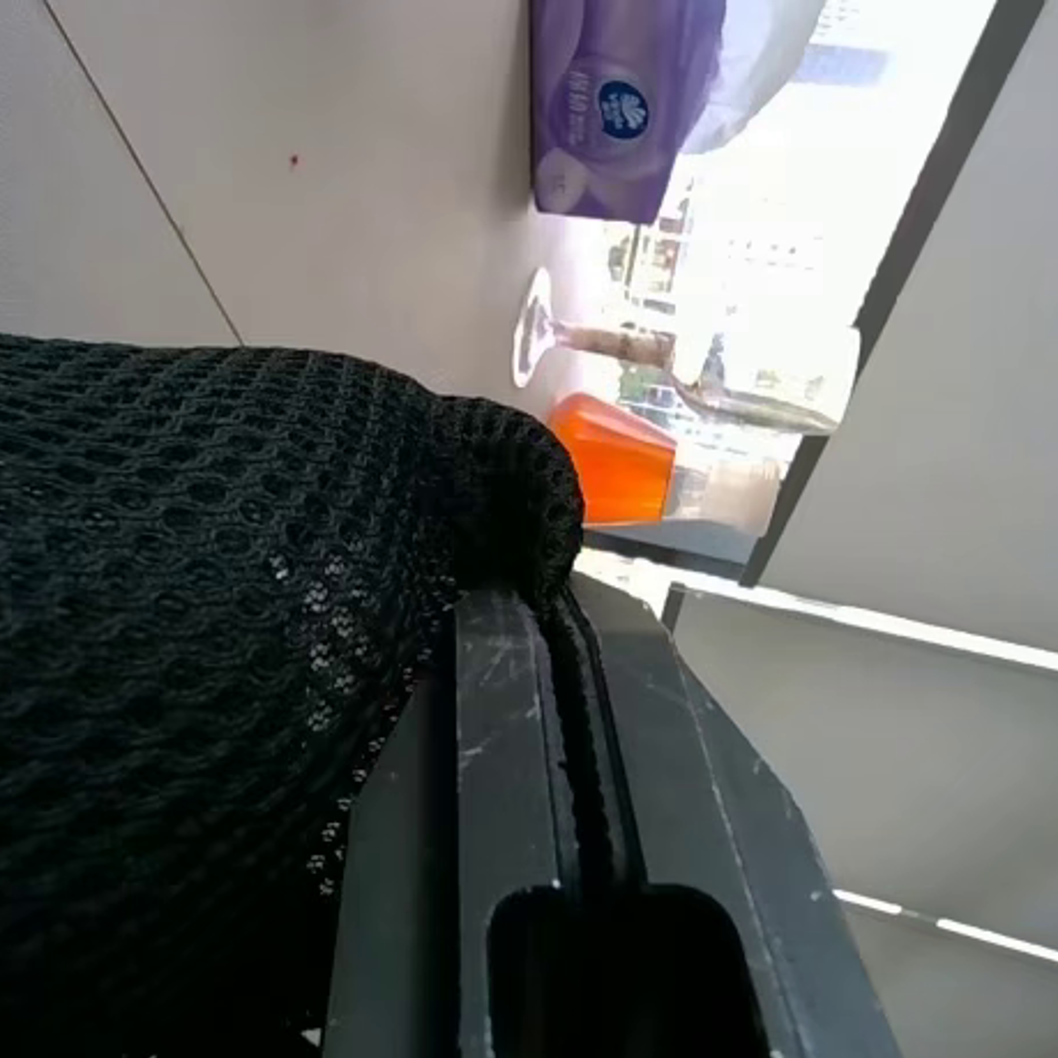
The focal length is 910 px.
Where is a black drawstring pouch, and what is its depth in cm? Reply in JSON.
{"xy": [65, 694], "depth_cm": 6.0}
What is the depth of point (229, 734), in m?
0.065
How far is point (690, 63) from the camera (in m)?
0.367
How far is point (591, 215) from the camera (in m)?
0.431
